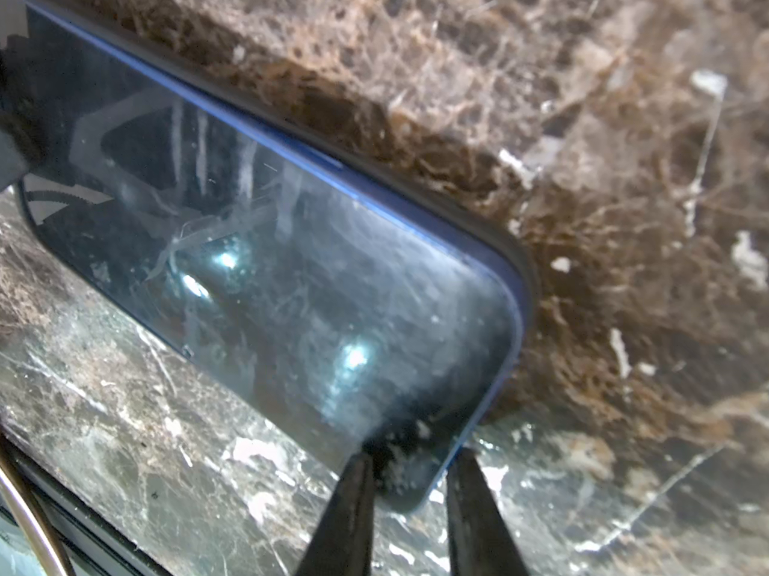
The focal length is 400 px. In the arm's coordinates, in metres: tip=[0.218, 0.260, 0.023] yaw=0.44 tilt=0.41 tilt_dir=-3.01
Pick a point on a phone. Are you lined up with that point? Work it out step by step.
Phone: pixel (325, 285)
Where the gripper would land: (407, 472)
Gap right in the picture ≈ -0.017 m
Gap up in the picture ≈ 0.043 m
Picture right, in the arm's axes = (cos(yaw), sin(yaw)) = (cos(0.44), sin(0.44)) = (0.905, 0.426)
Picture up, in the arm's axes = (-sin(yaw), cos(yaw)) = (-0.426, 0.905)
Move = gap right × picture right + gap up × picture up = -0.017 × (0.905, 0.426) + 0.043 × (-0.426, 0.905) = (-0.034, 0.032) m
New position = tip + move = (0.218, 0.260) + (-0.034, 0.032) = (0.184, 0.292) m
Distance to move = √((-0.034)² + 0.032²) = 0.047 m
Lined up (within 0.02 m)? 0.047 ≥ 0.02, so no
